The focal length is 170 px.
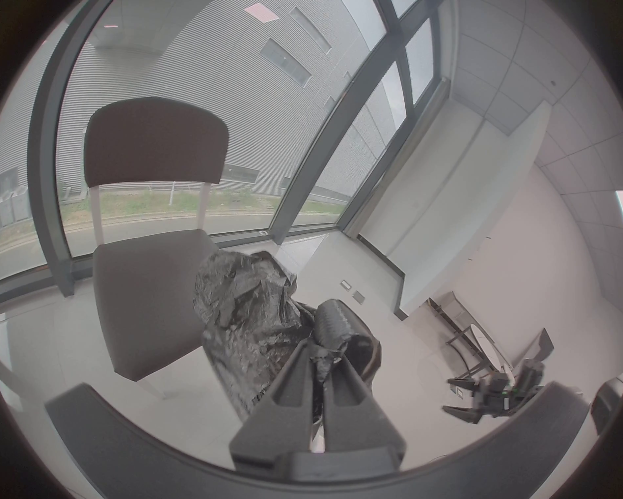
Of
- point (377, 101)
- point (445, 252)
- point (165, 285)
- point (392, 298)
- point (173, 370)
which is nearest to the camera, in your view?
point (165, 285)

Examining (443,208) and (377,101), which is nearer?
(377,101)

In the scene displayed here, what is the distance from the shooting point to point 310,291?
1.277 metres

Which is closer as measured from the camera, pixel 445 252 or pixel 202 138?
pixel 202 138

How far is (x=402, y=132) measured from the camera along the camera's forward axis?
1.954 meters

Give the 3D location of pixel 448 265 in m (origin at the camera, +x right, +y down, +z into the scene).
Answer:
(1.264, 0.142, 1.300)

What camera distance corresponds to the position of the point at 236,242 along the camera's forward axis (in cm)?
121.0

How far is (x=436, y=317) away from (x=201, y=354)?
2.966 m

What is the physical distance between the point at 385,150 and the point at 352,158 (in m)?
0.882

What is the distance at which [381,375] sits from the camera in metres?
0.936

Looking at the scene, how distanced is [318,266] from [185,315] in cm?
136.9

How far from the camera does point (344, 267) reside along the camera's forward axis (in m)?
1.876

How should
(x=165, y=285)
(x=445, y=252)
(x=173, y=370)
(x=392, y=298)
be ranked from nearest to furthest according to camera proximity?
(x=165, y=285) < (x=173, y=370) < (x=445, y=252) < (x=392, y=298)

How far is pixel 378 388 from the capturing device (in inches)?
33.38

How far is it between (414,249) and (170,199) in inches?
117.43

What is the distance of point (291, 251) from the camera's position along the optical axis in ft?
5.180

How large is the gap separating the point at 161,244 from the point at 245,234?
911mm

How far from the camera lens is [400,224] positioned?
2.525m

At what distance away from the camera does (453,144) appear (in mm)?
1831

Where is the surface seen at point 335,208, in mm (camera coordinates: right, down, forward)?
(327, -565, 2324)

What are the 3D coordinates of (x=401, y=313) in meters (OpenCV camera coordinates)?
(0.948, 0.671, 1.595)

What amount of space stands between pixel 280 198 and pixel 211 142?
3.297 ft

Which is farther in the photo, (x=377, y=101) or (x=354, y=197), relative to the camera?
(x=354, y=197)
